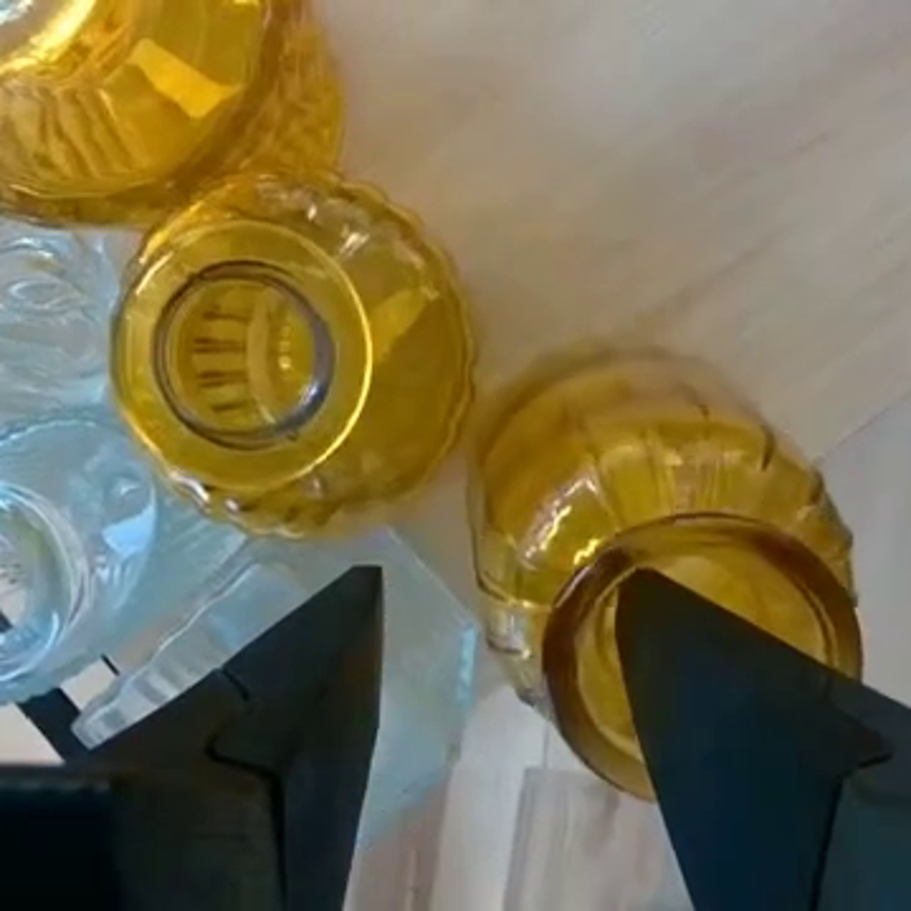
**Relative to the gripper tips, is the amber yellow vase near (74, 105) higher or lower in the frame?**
In the frame, the amber yellow vase near (74, 105) appears higher than the gripper tips.

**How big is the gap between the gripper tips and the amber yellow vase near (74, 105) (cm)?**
9.0 cm, roughly.

